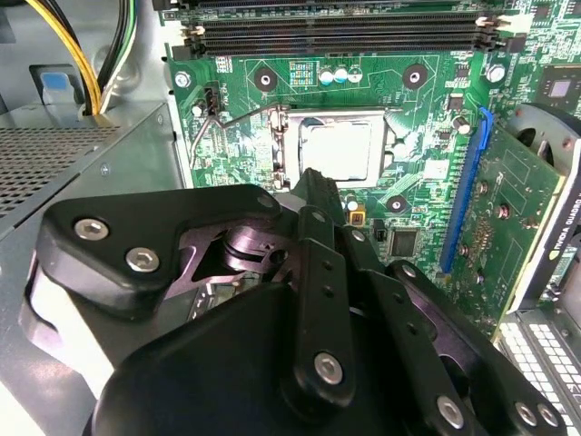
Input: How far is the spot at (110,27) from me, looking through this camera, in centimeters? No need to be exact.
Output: 18 cm.
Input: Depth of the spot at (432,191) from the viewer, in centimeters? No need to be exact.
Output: 21 cm.
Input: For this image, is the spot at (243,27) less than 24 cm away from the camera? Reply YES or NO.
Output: YES.
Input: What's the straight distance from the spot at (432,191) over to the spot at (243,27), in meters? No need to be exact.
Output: 0.14 m.
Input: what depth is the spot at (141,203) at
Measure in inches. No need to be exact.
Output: 3 in.
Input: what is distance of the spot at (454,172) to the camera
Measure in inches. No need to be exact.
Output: 8 in.
